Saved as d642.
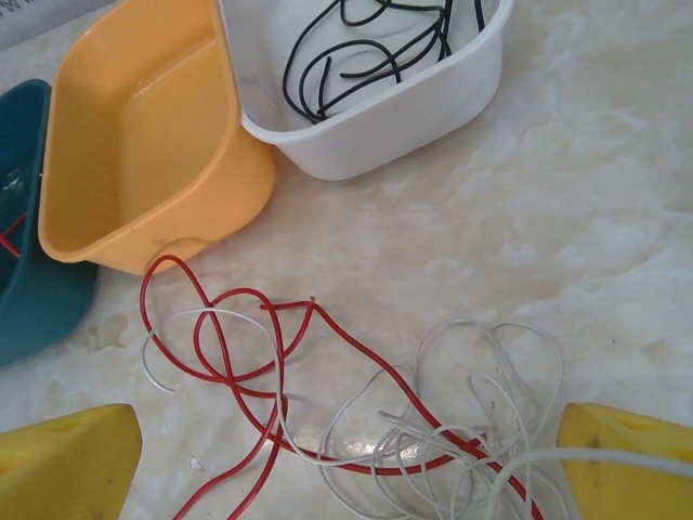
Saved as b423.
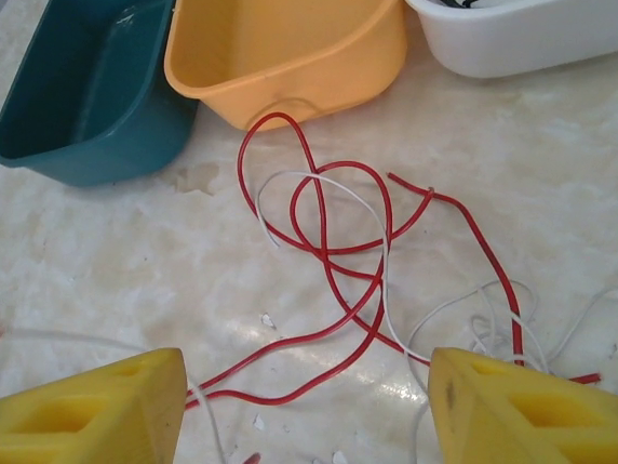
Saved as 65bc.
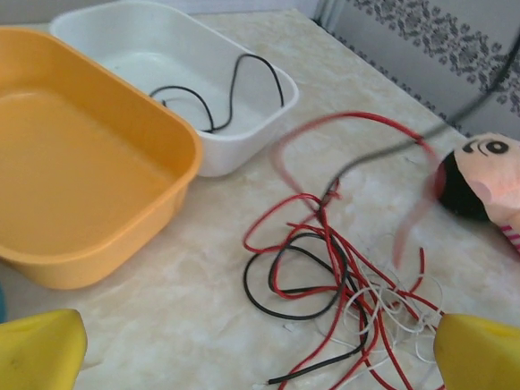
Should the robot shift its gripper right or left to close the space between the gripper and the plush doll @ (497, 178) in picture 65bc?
right

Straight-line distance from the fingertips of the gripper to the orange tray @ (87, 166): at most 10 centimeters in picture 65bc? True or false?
false

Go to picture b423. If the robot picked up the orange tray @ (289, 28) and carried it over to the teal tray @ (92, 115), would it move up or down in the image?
down

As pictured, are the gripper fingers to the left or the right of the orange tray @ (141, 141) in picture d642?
right

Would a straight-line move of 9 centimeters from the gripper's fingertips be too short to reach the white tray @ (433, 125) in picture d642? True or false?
true

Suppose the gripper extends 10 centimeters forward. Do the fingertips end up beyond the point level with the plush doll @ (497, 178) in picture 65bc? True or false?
false

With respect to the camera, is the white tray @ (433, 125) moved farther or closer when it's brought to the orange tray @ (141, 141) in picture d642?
farther

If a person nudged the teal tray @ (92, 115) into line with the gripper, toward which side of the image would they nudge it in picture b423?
right

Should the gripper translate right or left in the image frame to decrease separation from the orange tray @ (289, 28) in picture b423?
left

